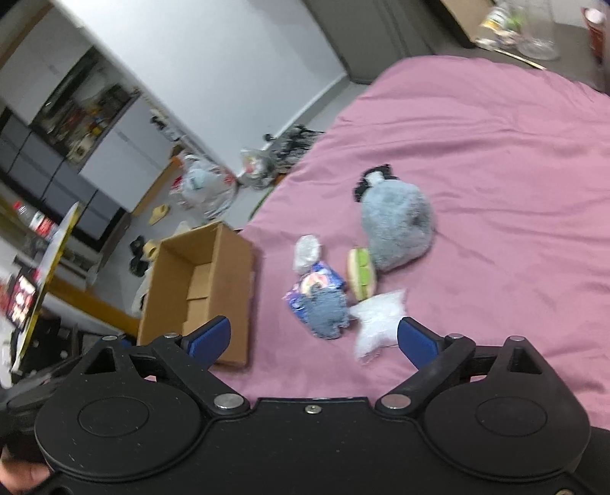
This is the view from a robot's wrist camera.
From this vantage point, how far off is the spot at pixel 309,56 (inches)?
~50.8 inches

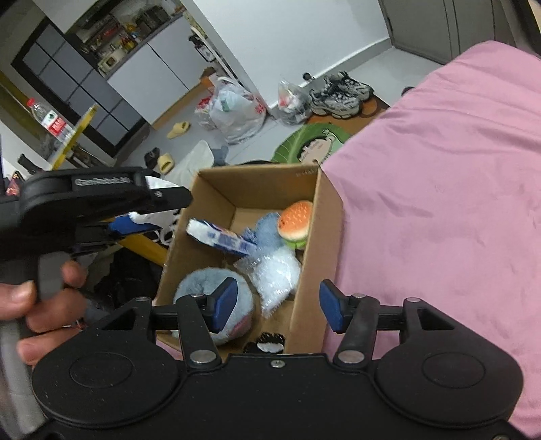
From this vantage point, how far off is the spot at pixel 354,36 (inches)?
~41.5 inches

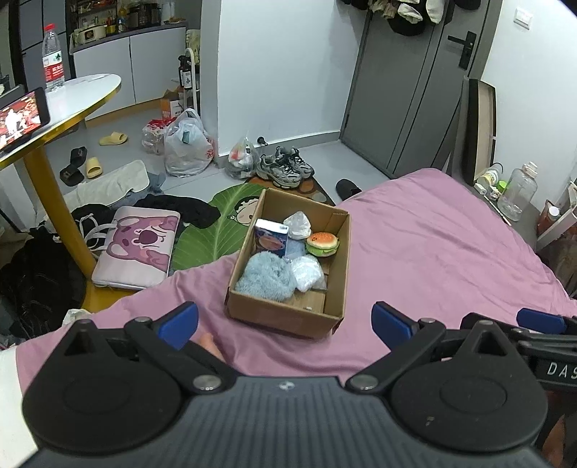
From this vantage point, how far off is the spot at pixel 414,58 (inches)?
~42.1 inches

